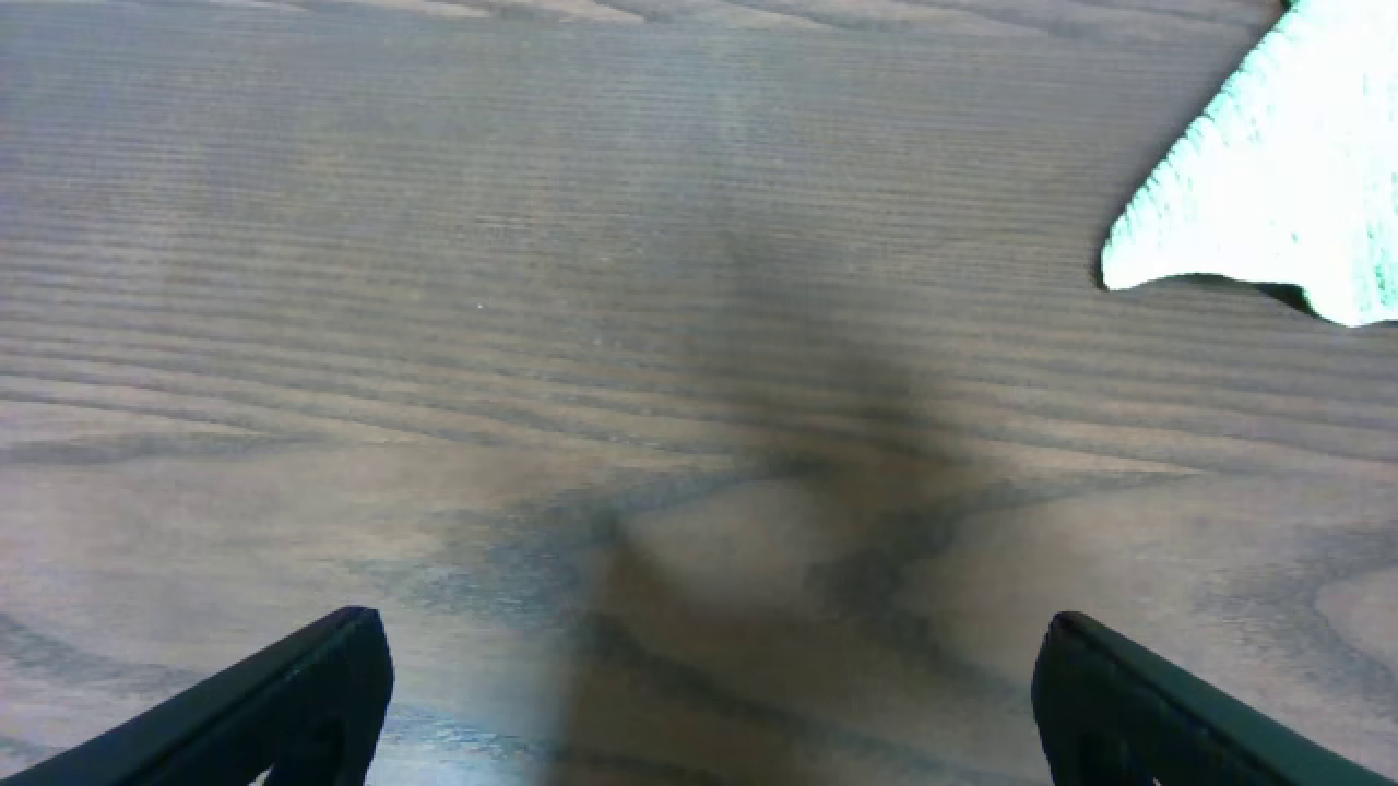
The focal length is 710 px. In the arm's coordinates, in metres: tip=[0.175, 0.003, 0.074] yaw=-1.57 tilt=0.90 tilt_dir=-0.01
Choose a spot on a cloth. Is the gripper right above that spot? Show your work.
Cloth: at (1292, 197)
Going straight down, the gripper lands at: (694, 685)
Gap right in the image ≈ 0.202 m
Gap up in the image ≈ 0.155 m
Image right, in the arm's axes = (cos(yaw), sin(yaw)) = (cos(-1.57), sin(-1.57)) = (0.001, -1.000)
Image up, in the arm's axes = (-sin(yaw), cos(yaw)) = (1.000, 0.001)
Move = gap right × image right + gap up × image up = 0.202 × (0.001, -1.000) + 0.155 × (1.000, 0.001) = (0.155, -0.202) m
New position = tip + move = (0.175, 0.003) + (0.155, -0.202) = (0.330, -0.199) m
Length of the move = √(0.155² + (-0.202)²) = 0.255 m
Lined up (within 0.02 m)? 0.255 ≥ 0.02, so no
